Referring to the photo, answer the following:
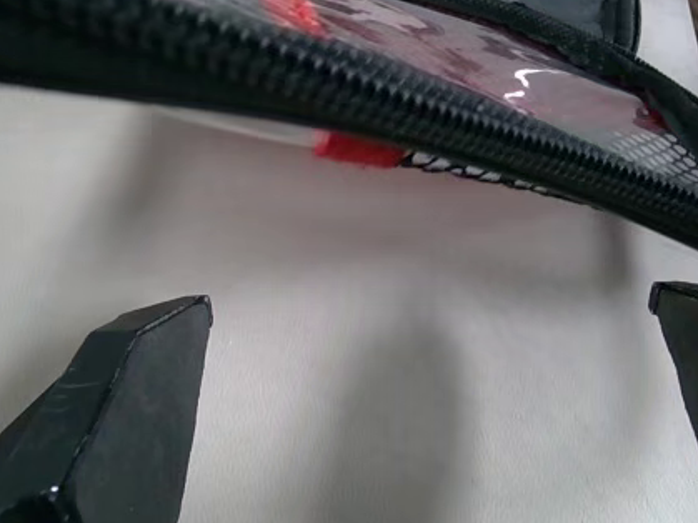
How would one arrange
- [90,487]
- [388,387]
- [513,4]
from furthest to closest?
[513,4] → [388,387] → [90,487]

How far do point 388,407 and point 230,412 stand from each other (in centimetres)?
3.2

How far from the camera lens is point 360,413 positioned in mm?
134

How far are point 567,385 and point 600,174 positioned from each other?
67mm

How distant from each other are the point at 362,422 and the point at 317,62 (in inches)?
3.40

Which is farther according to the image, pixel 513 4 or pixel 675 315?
pixel 513 4

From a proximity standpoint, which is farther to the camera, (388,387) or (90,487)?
(388,387)

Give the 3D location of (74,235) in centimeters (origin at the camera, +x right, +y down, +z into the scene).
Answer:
(-5.9, -0.6, 14.2)

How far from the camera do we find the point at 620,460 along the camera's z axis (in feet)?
0.456

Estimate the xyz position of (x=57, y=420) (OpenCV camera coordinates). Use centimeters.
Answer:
(-2.9, 1.6, 6.6)

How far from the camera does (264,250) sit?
0.146 metres

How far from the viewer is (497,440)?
0.137 m

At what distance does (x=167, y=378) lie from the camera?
0.279 ft

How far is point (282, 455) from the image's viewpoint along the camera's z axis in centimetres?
12.6

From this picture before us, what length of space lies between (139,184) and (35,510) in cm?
10.1

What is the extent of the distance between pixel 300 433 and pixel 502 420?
4.3 cm

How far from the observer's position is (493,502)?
13.0cm

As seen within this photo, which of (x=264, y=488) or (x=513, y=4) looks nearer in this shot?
(x=264, y=488)

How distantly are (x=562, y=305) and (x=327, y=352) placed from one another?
0.059m

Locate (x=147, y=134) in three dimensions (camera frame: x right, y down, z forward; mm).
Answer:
(-48, -31, 156)

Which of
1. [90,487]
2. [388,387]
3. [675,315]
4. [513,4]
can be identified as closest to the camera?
[90,487]

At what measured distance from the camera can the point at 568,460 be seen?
0.451 feet

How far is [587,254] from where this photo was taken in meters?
0.166
